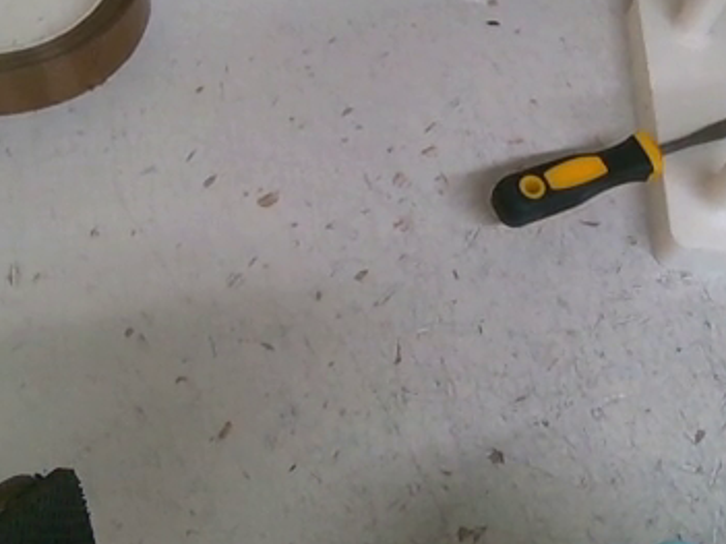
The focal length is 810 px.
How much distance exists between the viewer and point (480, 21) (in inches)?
12.42

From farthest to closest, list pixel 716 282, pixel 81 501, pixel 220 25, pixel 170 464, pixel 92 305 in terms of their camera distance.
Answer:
pixel 220 25 → pixel 716 282 → pixel 92 305 → pixel 170 464 → pixel 81 501

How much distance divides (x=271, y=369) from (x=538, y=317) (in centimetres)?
8.6

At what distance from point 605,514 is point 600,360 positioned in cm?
4.7

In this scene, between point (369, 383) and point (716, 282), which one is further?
point (716, 282)

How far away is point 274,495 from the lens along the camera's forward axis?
0.737 feet

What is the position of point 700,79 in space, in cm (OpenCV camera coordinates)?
(12.7, -7.3, 29.3)

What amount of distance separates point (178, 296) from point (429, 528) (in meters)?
0.101

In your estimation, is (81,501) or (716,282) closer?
(81,501)

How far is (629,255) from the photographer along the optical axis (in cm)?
27.1

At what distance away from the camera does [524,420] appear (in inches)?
9.47

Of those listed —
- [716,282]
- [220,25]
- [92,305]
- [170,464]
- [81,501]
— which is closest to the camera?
[81,501]

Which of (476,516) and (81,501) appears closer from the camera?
(81,501)

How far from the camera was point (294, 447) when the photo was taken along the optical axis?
23.1 centimetres

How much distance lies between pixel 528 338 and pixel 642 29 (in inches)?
5.40

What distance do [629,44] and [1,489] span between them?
0.966 feet

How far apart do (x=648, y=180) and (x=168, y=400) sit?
0.176 metres

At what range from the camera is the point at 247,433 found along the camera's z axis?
0.761 ft

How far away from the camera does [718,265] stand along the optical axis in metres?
0.267

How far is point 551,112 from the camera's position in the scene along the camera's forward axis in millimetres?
297

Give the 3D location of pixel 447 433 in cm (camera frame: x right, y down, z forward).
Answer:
(2.5, 4.7, 23.7)

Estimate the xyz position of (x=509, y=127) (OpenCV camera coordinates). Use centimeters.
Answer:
(5.4, -5.3, 29.2)

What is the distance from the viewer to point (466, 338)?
252mm
